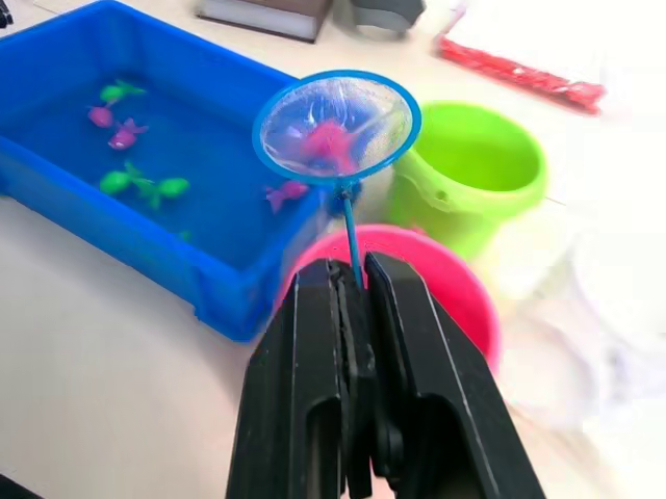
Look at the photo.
Query: From where the camera stands, is the pink fish @ (325, 141) or the spot at pixel (222, 282) closer?
Result: the pink fish @ (325, 141)
Query: what is distance of the spot at pixel (446, 182) to the camera
In centimeters, please.
Result: 25.5 cm
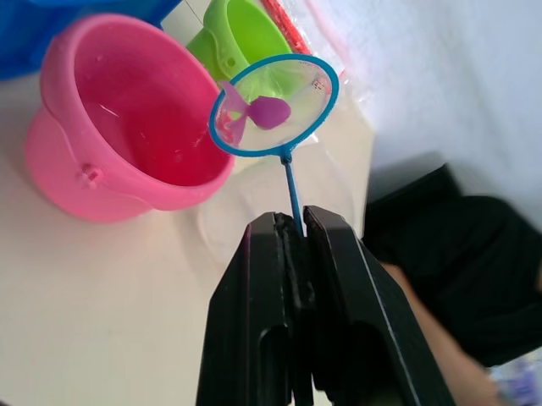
Query: From where the camera stands, is the pink fish @ (255, 114) or the spot at pixel (456, 23) closer?
Result: the pink fish @ (255, 114)
Query: what is distance of the spot at pixel (465, 70) to the camera
In centimeters, please.
Result: 75.6 cm
